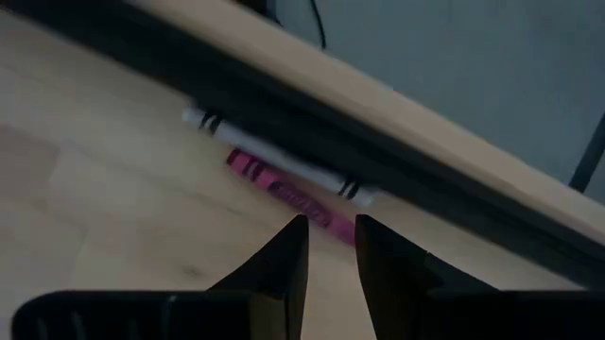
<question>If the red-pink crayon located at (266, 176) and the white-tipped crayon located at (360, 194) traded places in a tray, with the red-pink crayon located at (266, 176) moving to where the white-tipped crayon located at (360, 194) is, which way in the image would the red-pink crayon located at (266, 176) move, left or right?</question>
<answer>right</answer>
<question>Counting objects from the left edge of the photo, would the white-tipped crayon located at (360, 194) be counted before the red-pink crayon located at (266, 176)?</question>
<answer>no</answer>
